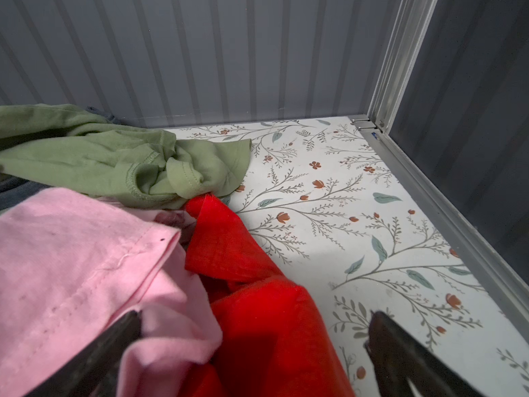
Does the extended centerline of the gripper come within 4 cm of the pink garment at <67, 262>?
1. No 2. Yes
1
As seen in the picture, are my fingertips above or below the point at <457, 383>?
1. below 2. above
2
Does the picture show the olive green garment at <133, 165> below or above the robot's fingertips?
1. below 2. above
2
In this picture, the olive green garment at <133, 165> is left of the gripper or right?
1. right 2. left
2
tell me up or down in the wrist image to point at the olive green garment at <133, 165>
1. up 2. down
1
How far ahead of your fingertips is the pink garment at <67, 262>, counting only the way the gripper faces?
1.9 cm
